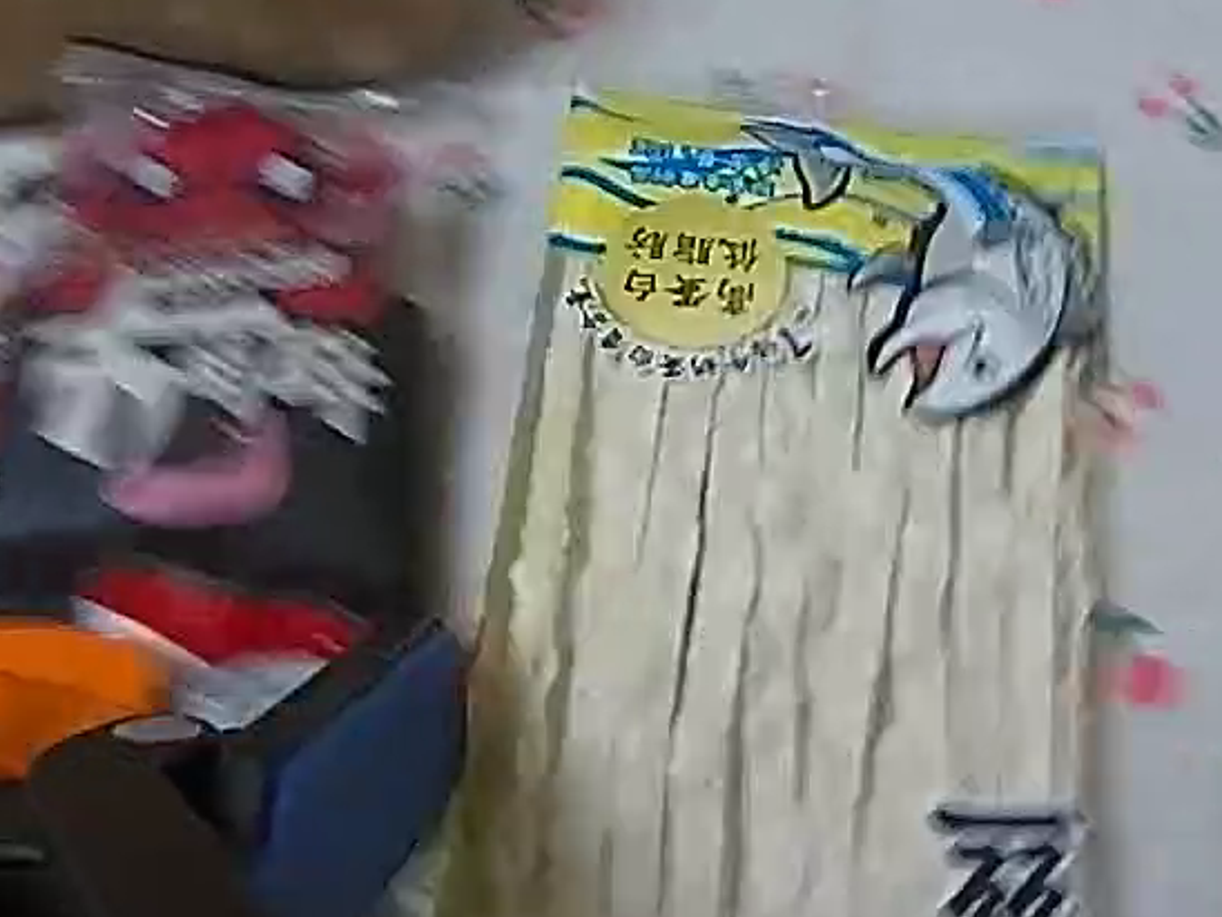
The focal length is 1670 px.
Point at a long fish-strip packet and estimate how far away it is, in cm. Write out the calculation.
Pixel: (810, 527)
Endpoints: (480, 598), (1089, 653)
Size in the image = √((1089 - 480)² + (653 - 598)²) = 611 px
Actual size ≈ 6.8 cm
Distance = focal length · actual size / size in the image = 1670 · 6.8 / 611 = 18.6 cm
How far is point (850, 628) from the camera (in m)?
0.177
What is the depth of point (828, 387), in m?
0.194
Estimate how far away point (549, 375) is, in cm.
19.7
